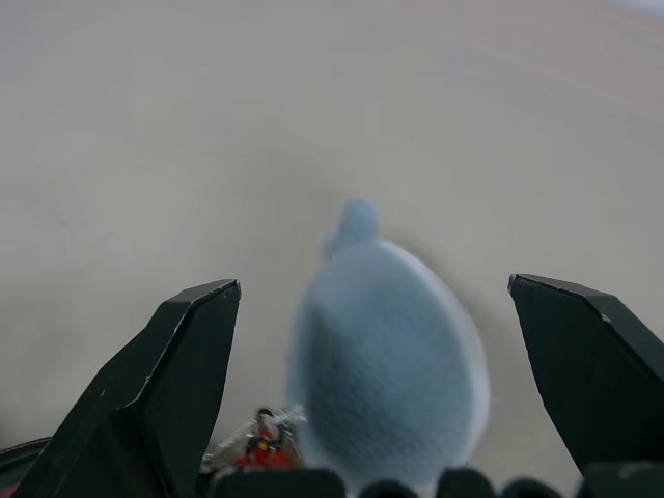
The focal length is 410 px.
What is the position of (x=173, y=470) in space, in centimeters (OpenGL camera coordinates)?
(-2.5, -3.5, -6.5)

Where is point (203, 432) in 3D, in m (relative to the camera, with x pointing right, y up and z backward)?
(-0.024, -0.034, -0.077)

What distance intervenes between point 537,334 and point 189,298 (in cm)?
7.6

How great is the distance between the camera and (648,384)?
0.06m

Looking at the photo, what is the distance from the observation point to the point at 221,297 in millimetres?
91

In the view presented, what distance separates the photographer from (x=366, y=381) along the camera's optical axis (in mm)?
119

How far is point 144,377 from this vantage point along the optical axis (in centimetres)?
6.1

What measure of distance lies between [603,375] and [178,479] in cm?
7.4

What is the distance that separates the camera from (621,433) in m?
0.07

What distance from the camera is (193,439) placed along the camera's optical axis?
7.2 cm

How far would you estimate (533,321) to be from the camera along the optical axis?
0.09 meters

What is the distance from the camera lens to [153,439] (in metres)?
0.06

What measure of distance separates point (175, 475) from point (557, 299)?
7.9 centimetres

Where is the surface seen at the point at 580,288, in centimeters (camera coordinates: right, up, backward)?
(5.1, -0.8, -8.2)

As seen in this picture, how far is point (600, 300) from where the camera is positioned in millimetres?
76

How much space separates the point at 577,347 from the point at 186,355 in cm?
7.2
